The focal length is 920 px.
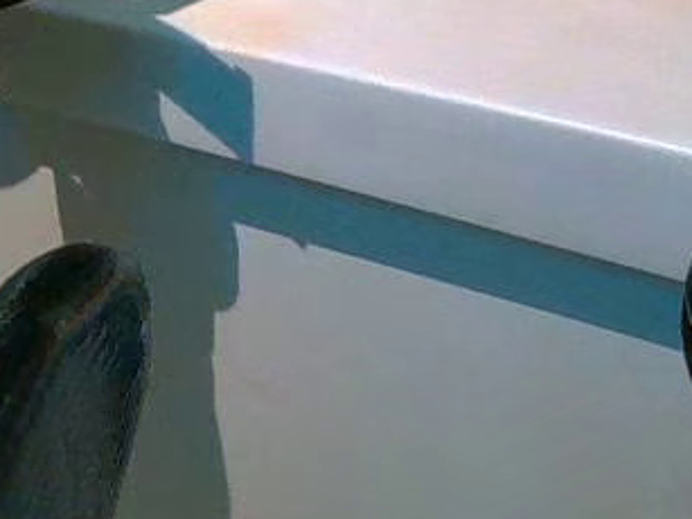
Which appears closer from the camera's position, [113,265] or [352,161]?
[113,265]

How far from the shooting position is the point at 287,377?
0.311 meters

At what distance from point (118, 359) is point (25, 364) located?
19 millimetres

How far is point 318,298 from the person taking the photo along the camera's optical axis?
0.276 metres

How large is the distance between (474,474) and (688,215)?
5.52 inches

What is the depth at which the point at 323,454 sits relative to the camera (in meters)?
0.332

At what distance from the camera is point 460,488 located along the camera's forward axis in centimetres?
30.4

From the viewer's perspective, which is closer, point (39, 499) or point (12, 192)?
point (39, 499)

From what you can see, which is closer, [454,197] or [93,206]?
[454,197]

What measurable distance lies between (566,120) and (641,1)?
6.4 centimetres

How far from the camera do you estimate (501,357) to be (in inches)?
10.00

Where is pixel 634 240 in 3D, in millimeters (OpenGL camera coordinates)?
(61, 4, -191)

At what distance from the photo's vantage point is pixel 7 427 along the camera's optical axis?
0.067 meters

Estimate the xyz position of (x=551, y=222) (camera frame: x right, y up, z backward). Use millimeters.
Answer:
(45, 8, -199)

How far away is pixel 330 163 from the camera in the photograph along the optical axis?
21.9 cm

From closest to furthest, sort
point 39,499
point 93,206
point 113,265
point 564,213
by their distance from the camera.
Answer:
1. point 39,499
2. point 113,265
3. point 564,213
4. point 93,206

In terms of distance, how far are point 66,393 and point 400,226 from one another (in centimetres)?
16.9

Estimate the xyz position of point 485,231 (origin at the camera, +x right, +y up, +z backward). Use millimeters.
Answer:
(35, 7, -227)

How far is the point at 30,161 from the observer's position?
0.297 meters

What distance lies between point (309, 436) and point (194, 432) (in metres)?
0.062

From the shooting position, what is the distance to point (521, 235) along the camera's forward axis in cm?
20.6

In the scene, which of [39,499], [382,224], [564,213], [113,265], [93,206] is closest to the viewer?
[39,499]
